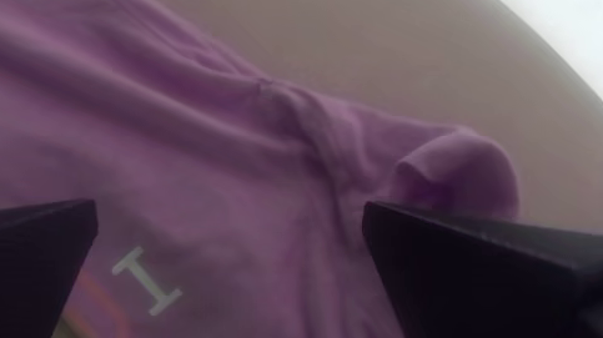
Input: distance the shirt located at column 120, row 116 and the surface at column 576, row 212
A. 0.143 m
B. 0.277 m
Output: B
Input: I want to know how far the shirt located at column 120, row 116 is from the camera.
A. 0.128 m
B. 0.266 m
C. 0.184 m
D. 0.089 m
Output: C
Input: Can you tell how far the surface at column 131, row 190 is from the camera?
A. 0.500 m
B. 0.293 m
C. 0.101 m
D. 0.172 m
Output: D
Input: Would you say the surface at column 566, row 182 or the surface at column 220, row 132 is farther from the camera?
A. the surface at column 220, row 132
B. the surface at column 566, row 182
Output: B
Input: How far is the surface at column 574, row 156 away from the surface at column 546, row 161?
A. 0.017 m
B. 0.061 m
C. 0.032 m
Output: C
